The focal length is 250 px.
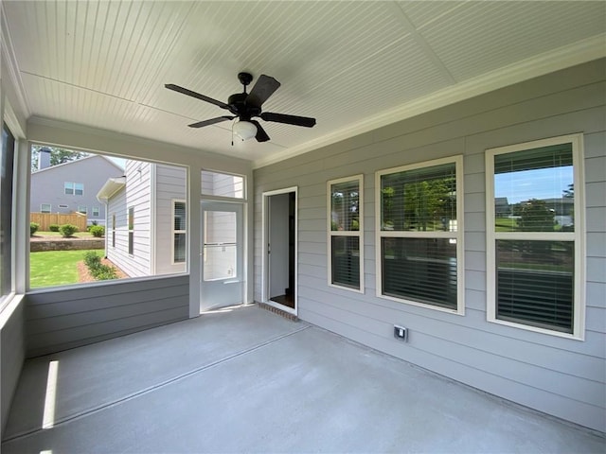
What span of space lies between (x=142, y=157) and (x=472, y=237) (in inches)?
166

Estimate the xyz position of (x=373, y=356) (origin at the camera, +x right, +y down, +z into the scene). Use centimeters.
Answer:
(79, 145, 282)

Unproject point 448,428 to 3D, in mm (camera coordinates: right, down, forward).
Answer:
(1034, 1438, 1789)

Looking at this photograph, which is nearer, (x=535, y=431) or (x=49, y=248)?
(x=535, y=431)

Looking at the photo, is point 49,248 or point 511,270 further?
point 49,248

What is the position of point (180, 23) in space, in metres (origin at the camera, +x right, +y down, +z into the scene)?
(-0.79, -1.32, 1.63)

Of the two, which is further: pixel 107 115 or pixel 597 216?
pixel 107 115

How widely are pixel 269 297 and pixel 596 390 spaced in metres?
3.99

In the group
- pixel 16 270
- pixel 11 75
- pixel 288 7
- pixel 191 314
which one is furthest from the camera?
pixel 191 314

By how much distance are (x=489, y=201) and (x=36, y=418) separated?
3.93 m

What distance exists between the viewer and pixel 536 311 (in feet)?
6.50

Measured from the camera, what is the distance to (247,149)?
416 cm

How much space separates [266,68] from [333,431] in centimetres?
281

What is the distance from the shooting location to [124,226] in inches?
225

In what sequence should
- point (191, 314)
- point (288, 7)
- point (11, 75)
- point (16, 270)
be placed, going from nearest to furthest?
point (288, 7) < point (11, 75) < point (16, 270) < point (191, 314)

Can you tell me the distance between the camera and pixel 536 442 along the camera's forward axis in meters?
1.68

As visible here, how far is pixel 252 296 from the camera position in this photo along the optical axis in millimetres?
4863

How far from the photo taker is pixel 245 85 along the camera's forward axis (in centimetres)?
226

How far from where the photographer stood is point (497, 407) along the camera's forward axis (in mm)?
2014

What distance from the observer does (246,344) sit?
3.07 metres

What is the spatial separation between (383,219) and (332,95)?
4.75 feet

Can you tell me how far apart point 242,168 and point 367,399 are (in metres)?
4.03

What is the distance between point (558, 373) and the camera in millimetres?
1872
